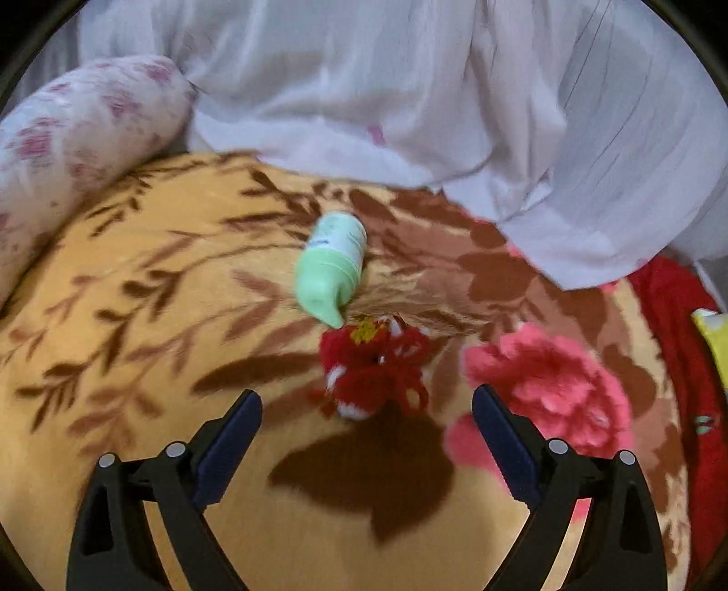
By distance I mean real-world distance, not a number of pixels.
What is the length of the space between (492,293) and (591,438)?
16.4cm

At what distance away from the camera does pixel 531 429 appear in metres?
0.075

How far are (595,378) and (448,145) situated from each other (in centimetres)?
31.1

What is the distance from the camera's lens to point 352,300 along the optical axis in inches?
8.54

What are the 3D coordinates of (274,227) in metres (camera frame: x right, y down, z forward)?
(-0.094, -0.090, 0.267)

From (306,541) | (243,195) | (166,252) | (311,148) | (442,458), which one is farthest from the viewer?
(311,148)

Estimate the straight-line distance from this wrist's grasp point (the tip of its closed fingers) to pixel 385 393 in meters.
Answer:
0.022

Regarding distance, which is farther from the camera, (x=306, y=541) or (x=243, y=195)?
(x=243, y=195)

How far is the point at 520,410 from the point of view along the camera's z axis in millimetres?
170

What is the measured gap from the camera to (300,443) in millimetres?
147

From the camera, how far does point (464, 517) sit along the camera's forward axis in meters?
0.125

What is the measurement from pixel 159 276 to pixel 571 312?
0.413 m

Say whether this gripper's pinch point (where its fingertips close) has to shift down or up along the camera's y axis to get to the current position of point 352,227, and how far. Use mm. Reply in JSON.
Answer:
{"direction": "up", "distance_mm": 106}

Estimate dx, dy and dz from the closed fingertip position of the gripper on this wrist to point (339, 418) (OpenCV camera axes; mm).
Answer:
(-17, 25, 29)

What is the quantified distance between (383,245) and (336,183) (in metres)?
0.129

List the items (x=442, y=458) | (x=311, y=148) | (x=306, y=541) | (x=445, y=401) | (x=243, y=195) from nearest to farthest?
1. (x=306, y=541)
2. (x=442, y=458)
3. (x=445, y=401)
4. (x=243, y=195)
5. (x=311, y=148)

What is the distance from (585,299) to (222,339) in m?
0.374

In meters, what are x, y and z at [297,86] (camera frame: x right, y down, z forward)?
(-0.100, -0.337, 0.299)

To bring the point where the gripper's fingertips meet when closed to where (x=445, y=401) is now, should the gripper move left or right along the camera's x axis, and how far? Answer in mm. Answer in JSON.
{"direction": "right", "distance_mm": 50}

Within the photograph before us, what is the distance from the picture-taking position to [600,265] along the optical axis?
0.244 m

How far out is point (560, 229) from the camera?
0.276 metres

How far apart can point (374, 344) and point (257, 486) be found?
0.104 meters

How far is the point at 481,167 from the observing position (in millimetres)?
311

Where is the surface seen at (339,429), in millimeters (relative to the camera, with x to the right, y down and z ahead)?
(-16, 67, 155)

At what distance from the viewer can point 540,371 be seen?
19.1 cm

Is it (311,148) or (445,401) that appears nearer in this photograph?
(445,401)

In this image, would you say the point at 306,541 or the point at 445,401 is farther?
the point at 445,401
